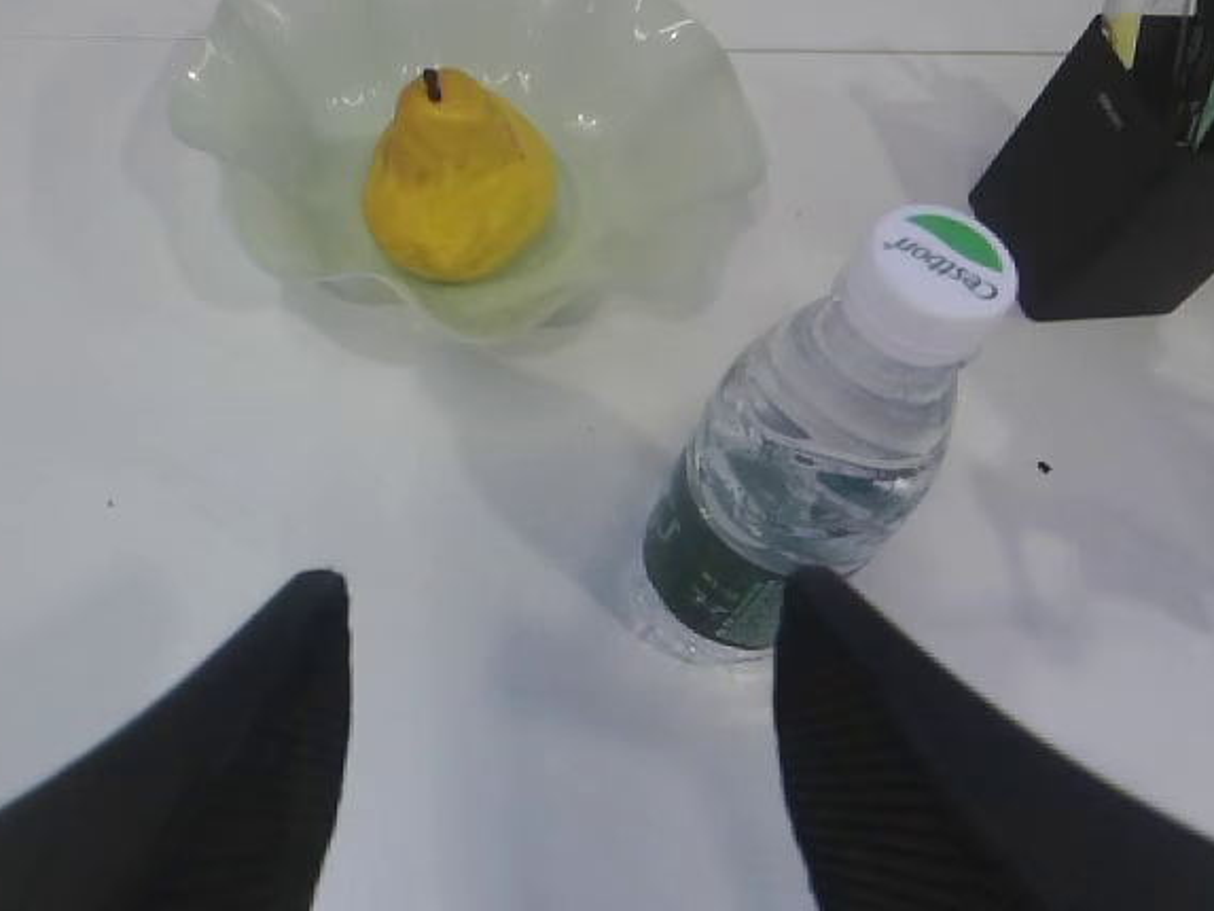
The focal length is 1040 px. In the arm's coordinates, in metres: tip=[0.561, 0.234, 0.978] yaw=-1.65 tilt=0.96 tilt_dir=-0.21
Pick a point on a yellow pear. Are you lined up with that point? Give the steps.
Yellow pear: pixel (458, 181)
Where the gripper would land, going straight down: (422, 901)
Error right in the picture ≈ -0.007 m (as if seen from straight overhead; perspective puts the point's pixel right of the landing spot)
Error up in the picture ≈ 0.216 m
Picture right, in the arm's axes = (cos(yaw), sin(yaw)) = (cos(-1.65), sin(-1.65)) = (-0.079, -0.997)
Picture up, in the arm's axes = (-sin(yaw), cos(yaw)) = (0.997, -0.079)
Move = error right × picture right + error up × picture up = -0.007 × (-0.079, -0.997) + 0.216 × (0.997, -0.079) = (0.216, -0.010) m
Target = tip + move = (0.561, 0.234) + (0.216, -0.010) = (0.777, 0.224) m
Length of the move = √(0.216² + (-0.010)²) = 0.216 m
Lined up (within 0.02 m)? 0.216 ≥ 0.02, so no
